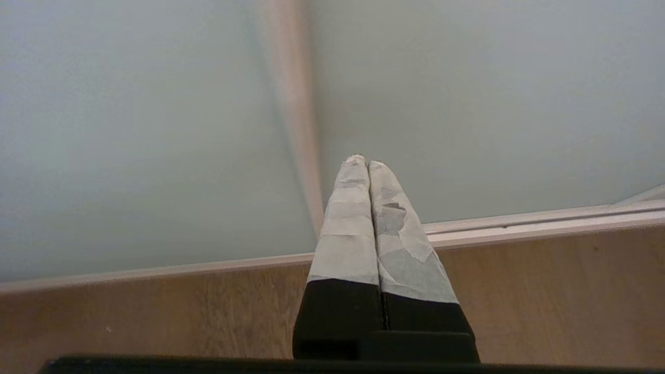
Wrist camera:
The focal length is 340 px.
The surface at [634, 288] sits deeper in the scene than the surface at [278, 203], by 41.4 centimetres.
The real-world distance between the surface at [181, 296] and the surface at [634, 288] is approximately 124.2 centimetres.
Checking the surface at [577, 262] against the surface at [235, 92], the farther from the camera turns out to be the surface at [577, 262].
